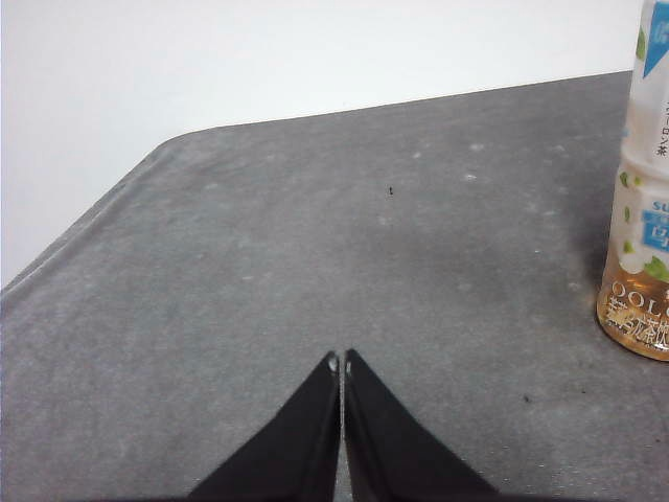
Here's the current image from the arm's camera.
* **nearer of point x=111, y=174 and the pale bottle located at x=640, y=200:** pale bottle located at x=640, y=200
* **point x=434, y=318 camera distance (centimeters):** 30
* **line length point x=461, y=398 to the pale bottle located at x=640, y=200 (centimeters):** 13
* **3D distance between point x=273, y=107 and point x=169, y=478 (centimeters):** 54
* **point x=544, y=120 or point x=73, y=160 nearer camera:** point x=544, y=120
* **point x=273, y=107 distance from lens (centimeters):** 68
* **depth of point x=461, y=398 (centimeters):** 25
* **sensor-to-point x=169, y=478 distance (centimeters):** 24
